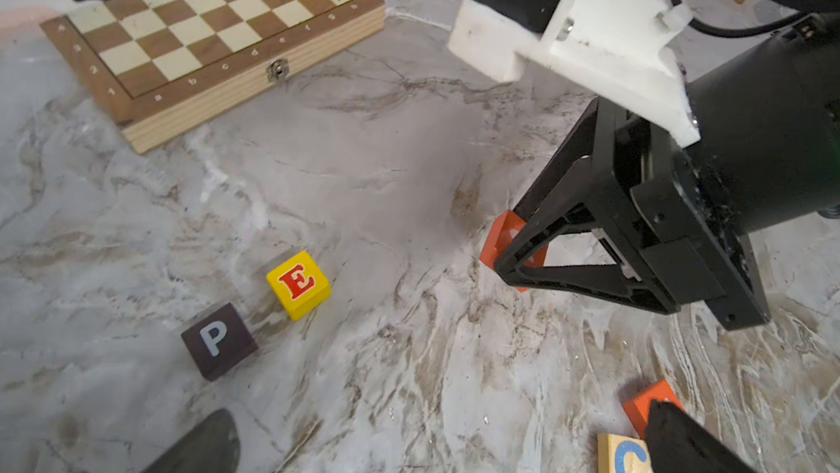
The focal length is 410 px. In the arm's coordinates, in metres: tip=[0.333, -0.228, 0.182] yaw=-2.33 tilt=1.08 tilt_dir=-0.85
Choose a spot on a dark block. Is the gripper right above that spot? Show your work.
Dark block: at (220, 341)
Spot straight below the gripper: (398, 467)
Gap right in the picture ≈ -0.106 m
Gap up in the picture ≈ 0.057 m
Picture right, in the arm's axes = (cos(yaw), sin(yaw)) = (cos(-2.33), sin(-2.33)) = (-0.688, -0.725)
Picture up, in the arm's axes = (-sin(yaw), cos(yaw)) = (0.725, -0.688)
Move = gap right × picture right + gap up × picture up = -0.106 × (-0.688, -0.725) + 0.057 × (0.725, -0.688) = (0.114, 0.038) m
Target = tip + move = (0.333, -0.228) + (0.114, 0.038) = (0.447, -0.190) m
Distance to move = √(0.114² + 0.038²) = 0.120 m
Lined up (within 0.02 m)? 0.120 ≥ 0.02, so no
